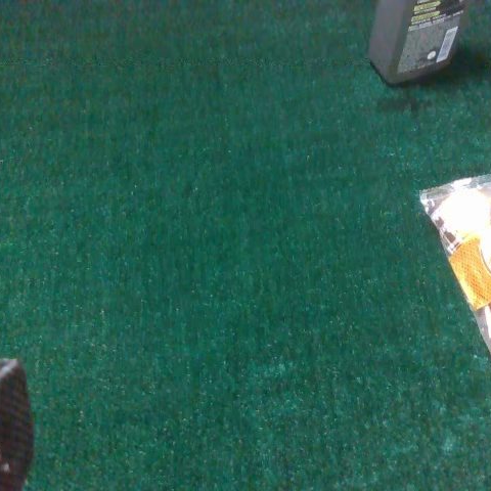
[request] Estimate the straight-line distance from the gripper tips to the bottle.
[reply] 42.2 centimeters in a straight line.
